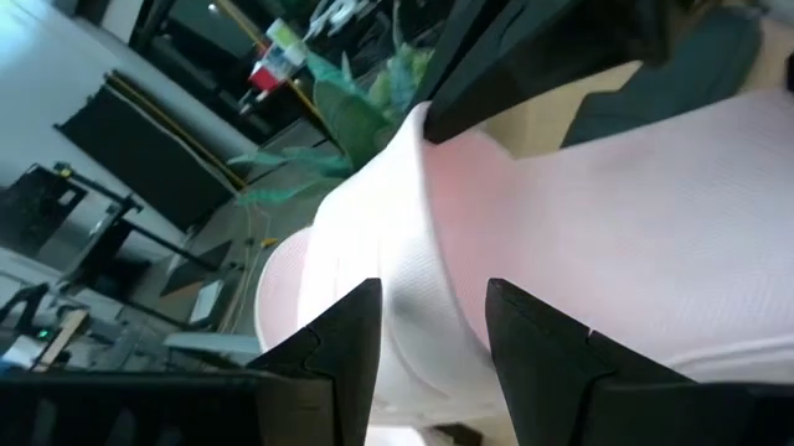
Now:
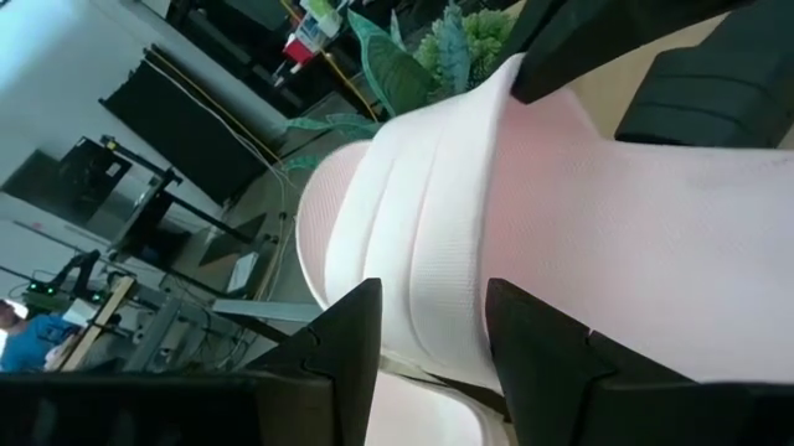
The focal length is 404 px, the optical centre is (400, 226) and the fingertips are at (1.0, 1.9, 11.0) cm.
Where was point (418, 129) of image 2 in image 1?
[360, 178]
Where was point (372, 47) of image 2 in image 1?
[320, 91]
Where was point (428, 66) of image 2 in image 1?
[380, 103]
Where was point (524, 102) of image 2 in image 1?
[435, 142]
